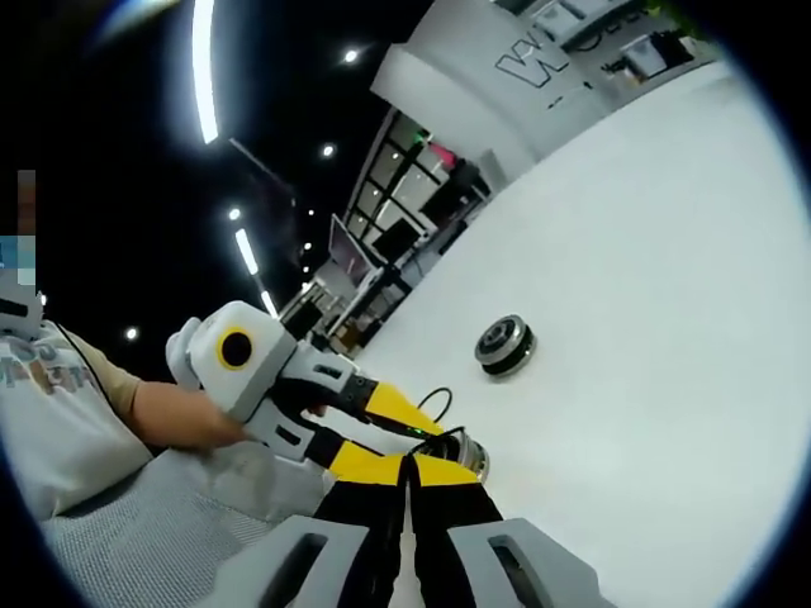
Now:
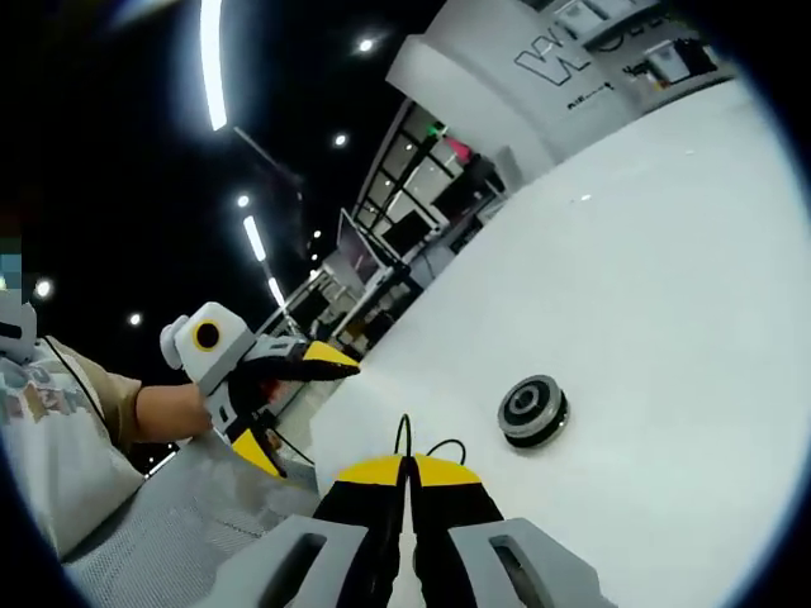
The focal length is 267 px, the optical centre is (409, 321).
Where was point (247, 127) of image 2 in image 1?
[242, 138]
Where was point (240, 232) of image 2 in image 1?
[232, 246]
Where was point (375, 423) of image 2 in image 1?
hidden
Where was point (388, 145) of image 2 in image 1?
[375, 154]
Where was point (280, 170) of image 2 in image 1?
[275, 179]
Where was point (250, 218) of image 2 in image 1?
[242, 231]
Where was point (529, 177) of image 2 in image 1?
[511, 178]
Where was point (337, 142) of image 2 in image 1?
[325, 153]
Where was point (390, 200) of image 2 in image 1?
[379, 209]
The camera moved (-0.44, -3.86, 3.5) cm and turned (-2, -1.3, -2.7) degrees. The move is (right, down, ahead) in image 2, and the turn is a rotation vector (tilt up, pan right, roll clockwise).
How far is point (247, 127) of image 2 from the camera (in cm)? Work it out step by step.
In image 1: (242, 138)
Lens distortion: too large to triangulate
Depth: about 154.8 cm
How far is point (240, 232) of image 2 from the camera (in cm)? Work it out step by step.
In image 1: (232, 246)
Lens distortion: too large to triangulate
Depth: about 255.2 cm
